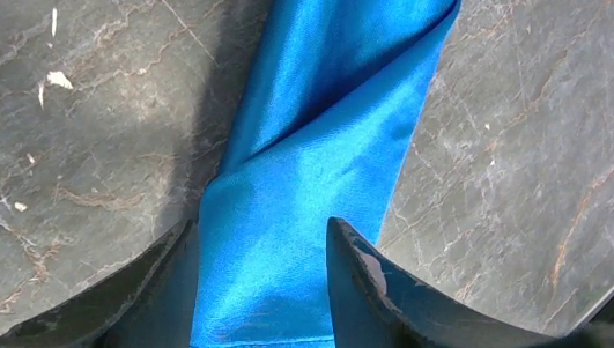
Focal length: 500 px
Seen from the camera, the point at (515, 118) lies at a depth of 30 cm.
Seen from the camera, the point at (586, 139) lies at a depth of 35 cm.
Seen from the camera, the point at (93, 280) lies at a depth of 17 cm.
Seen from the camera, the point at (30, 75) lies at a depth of 14 cm.
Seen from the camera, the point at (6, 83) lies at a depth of 14 cm.
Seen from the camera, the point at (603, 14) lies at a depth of 32 cm.
